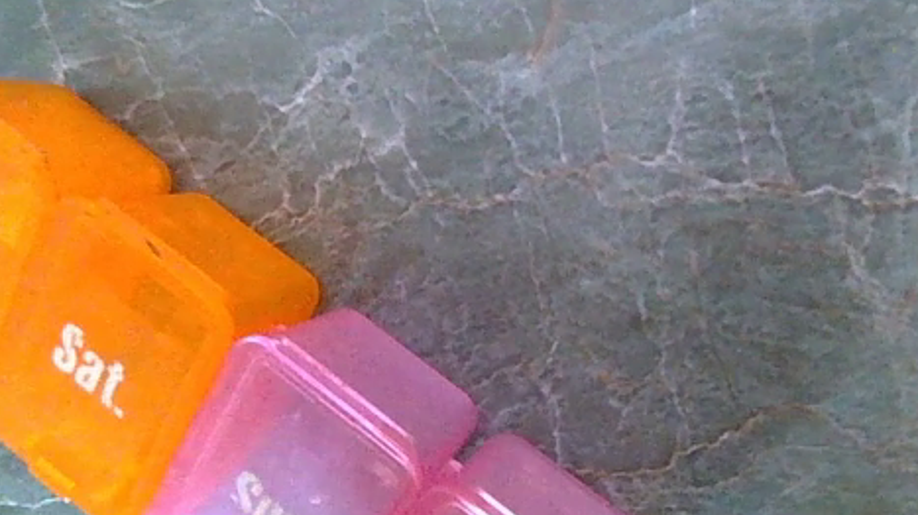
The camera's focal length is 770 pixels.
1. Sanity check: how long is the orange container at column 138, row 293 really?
4.2 cm
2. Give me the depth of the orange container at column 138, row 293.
9.3 cm
